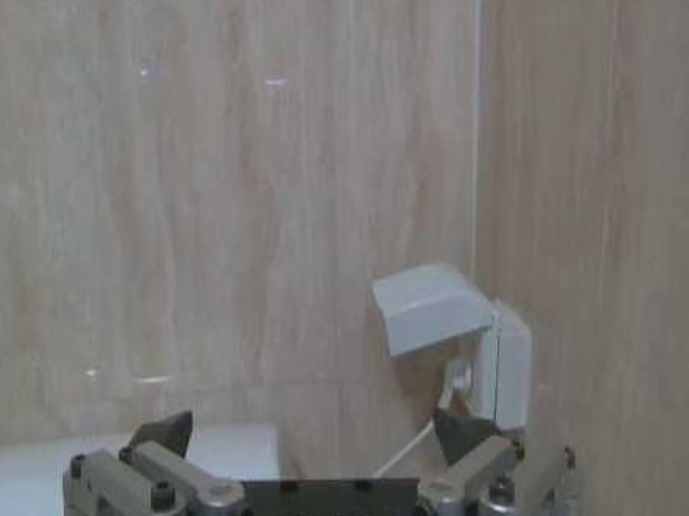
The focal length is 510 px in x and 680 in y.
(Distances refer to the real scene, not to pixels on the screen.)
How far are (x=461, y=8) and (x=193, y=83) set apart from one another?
12.66 inches

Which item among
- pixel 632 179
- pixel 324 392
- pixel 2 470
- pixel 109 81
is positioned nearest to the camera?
pixel 632 179

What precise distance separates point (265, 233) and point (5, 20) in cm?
34.6

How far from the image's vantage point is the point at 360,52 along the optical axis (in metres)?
0.60

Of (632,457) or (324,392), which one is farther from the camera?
(324,392)

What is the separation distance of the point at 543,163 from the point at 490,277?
14.5 cm

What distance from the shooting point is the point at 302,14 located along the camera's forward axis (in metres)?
0.59

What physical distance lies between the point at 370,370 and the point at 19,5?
526 mm

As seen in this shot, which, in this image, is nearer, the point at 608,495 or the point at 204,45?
the point at 608,495

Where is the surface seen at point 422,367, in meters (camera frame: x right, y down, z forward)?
(0.098, 0.106, 0.658)

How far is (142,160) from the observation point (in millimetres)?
584

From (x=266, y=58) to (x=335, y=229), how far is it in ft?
0.57

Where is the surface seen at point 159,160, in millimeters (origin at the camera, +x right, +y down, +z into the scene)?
(-222, -87, 587)

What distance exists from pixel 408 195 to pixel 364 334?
0.466 feet

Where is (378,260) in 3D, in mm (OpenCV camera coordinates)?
(41, 2, 638)

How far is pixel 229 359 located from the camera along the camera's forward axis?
63.0cm

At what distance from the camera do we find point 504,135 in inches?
22.25

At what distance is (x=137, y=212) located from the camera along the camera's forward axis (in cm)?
59.0

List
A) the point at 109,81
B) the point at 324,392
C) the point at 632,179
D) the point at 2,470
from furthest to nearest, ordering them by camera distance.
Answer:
the point at 324,392, the point at 109,81, the point at 2,470, the point at 632,179

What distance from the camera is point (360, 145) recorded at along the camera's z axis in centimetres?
61.9

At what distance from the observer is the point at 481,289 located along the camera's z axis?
633 mm

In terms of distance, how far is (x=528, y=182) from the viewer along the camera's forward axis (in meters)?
0.52

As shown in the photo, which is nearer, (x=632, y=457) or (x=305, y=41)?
(x=632, y=457)
